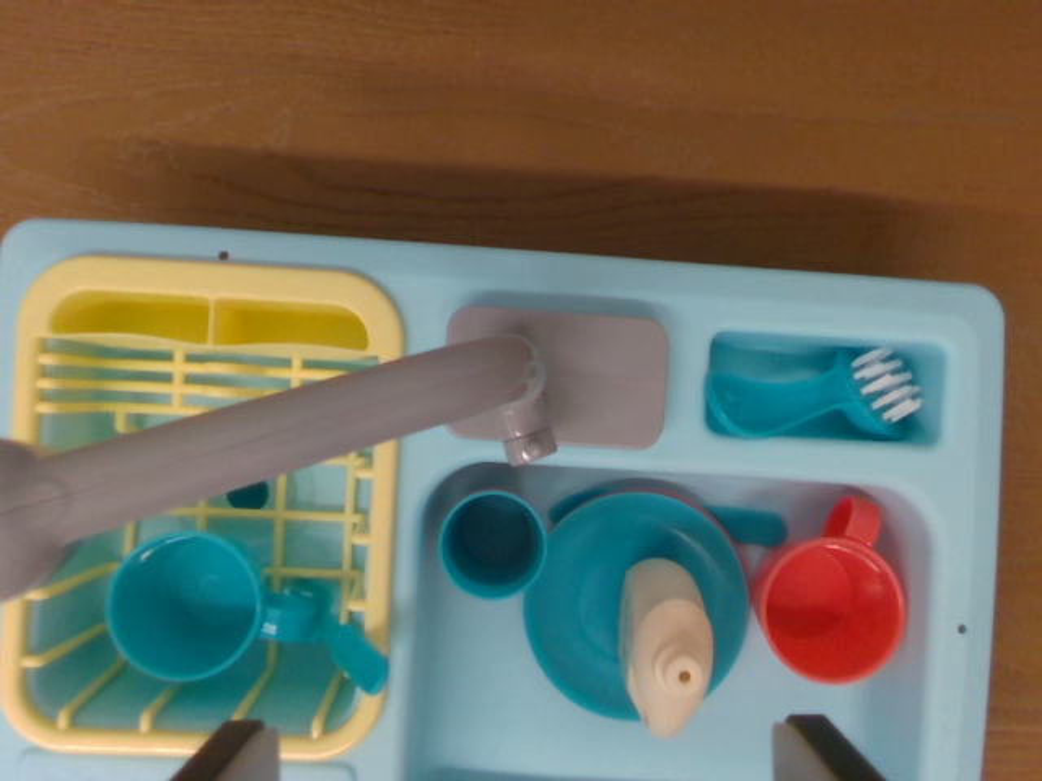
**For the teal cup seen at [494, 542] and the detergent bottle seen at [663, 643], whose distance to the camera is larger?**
the teal cup

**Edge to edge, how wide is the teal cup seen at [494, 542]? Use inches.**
about 2.3 inches

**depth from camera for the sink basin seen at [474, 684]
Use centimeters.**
about 59.9 centimeters

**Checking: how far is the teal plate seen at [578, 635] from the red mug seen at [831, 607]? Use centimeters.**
about 15.3 centimeters

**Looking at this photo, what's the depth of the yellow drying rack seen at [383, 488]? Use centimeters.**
about 52.5 centimeters

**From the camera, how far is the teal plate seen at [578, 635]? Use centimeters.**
about 59.1 centimeters

